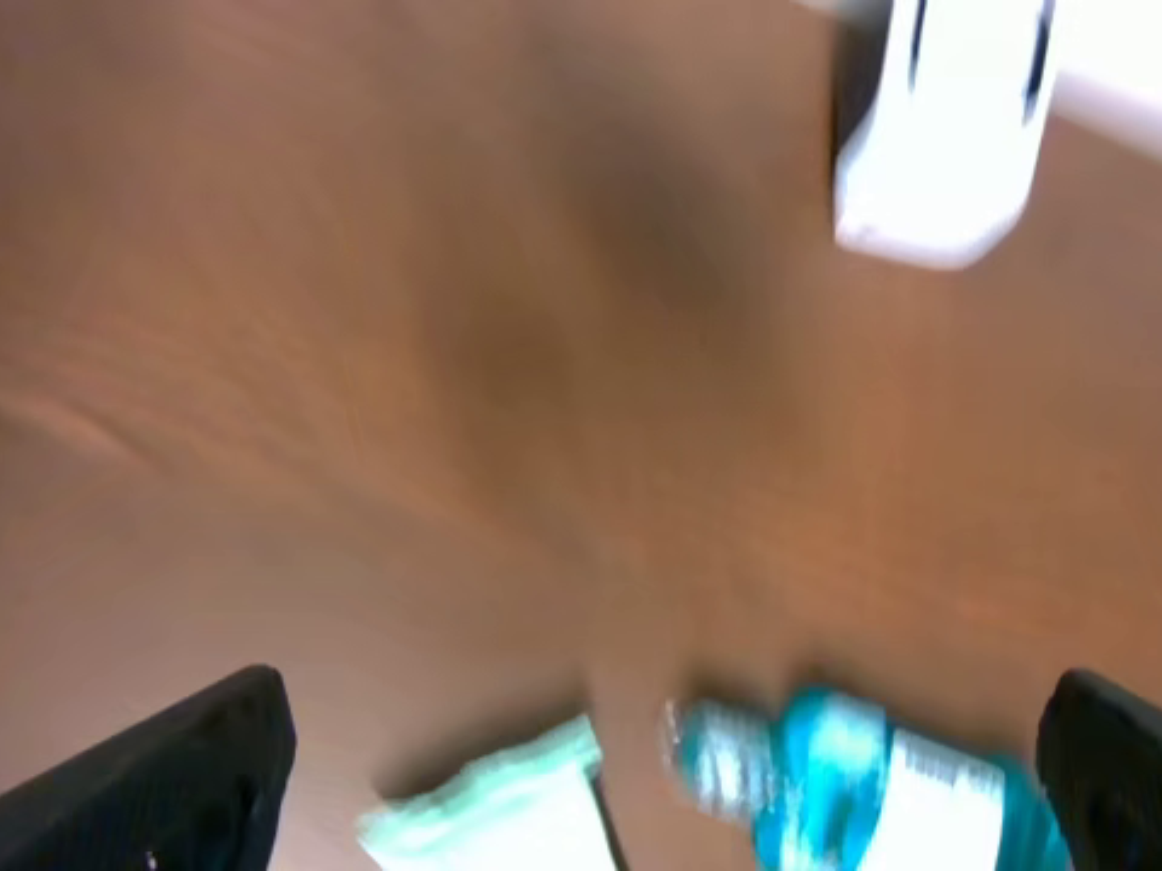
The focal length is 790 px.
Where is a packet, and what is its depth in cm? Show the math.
Position in the image: (497, 799)
Endpoints: (359, 825), (592, 793)
Apparent span = sqrt((592 - 359)**2 + (825 - 793)**2) = 235 px
Actual span ~ 8.9 cm
Distance from the camera = focal length * actual span / apparent span = 790 * 8.9 / 235 = 29.9 cm
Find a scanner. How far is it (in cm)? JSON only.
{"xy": [945, 122], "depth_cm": 37.3}
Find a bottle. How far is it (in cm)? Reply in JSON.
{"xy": [884, 775], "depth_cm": 33.0}
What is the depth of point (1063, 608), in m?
0.41
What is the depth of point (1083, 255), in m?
0.47
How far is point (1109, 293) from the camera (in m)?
0.47
